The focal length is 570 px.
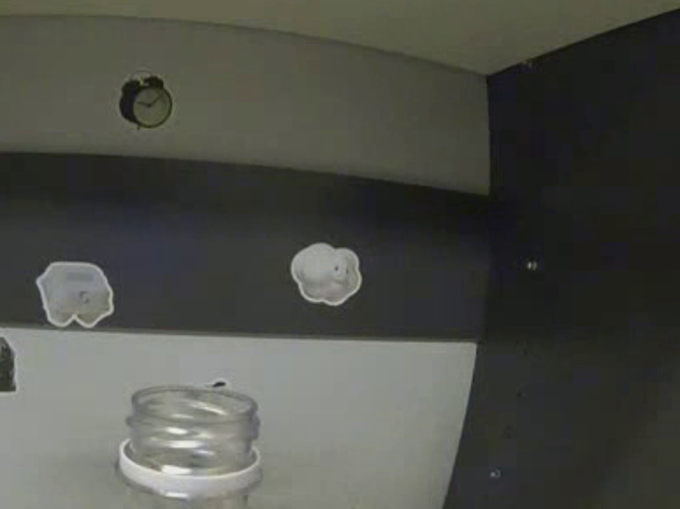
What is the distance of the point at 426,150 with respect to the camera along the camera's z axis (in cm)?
38.3

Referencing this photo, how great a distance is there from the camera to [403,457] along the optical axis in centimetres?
38.5

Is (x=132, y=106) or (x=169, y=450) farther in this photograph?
(x=132, y=106)

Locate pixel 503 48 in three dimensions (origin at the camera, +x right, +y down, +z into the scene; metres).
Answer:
(0.119, -0.158, 0.351)

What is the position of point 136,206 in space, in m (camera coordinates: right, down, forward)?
(-0.118, -0.034, 0.315)

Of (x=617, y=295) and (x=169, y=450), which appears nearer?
(x=169, y=450)

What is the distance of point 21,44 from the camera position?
289mm

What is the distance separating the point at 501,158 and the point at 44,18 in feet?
1.065

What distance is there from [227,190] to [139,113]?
7.7cm

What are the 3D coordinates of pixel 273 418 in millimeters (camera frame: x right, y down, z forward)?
(-40, 120, 348)

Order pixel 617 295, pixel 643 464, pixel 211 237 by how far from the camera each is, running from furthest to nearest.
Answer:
pixel 211 237
pixel 617 295
pixel 643 464

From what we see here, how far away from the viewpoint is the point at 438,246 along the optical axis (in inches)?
15.15

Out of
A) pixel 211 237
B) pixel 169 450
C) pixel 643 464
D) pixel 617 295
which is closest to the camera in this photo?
pixel 169 450

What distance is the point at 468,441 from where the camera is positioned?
39.4 centimetres

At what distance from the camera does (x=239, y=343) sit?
33.9 cm

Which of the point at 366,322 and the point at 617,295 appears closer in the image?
the point at 617,295

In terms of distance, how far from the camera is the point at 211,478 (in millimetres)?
110

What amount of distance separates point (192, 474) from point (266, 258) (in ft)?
0.788

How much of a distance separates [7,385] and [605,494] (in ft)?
1.174

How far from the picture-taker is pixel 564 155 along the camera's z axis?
333 millimetres

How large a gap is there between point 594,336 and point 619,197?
8.8 centimetres

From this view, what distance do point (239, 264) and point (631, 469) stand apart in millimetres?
264

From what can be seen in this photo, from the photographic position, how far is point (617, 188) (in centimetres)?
29.0
